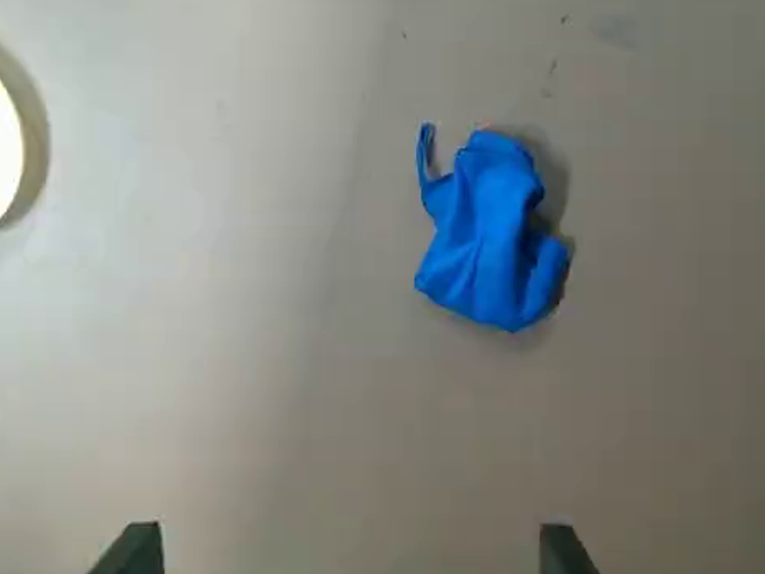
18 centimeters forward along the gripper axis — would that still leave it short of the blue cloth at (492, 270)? Yes
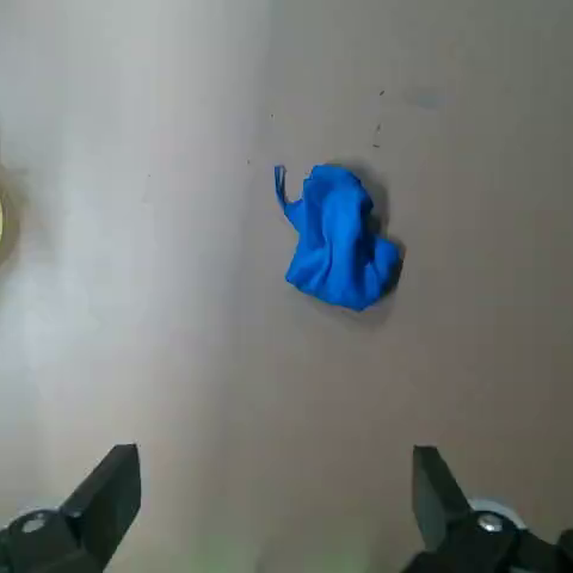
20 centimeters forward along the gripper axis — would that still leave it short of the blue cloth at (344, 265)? Yes
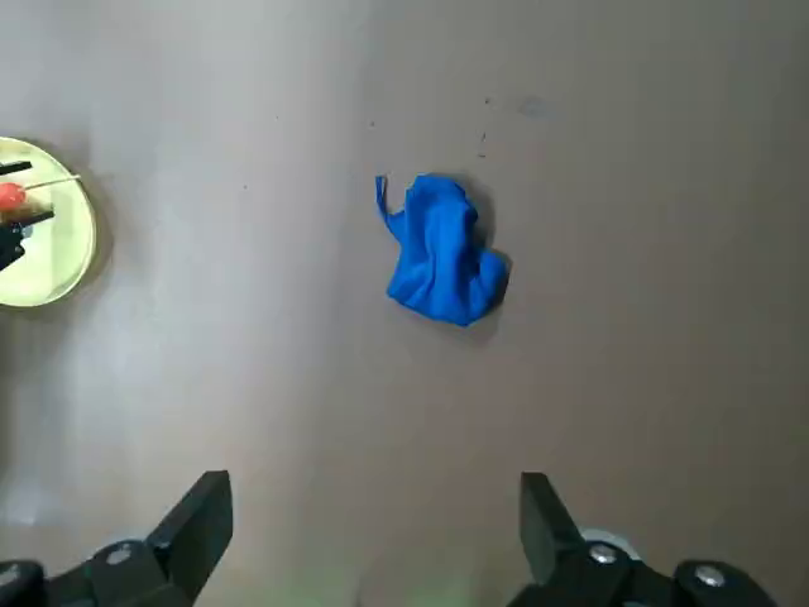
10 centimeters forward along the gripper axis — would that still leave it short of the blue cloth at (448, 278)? Yes
